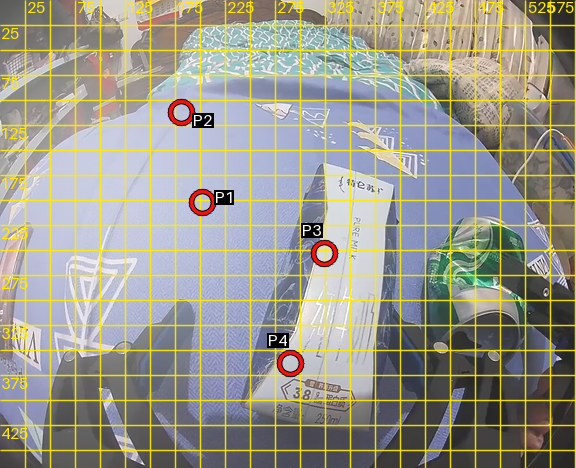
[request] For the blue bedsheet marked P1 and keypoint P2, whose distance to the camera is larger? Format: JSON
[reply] {"value": "keypoint P2"}
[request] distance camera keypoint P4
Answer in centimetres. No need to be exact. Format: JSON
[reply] {"value_cm": 7}
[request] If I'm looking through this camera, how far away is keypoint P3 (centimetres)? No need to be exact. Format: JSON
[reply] {"value_cm": 9}
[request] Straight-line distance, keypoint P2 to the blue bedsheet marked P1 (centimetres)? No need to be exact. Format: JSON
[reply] {"value_cm": 24}
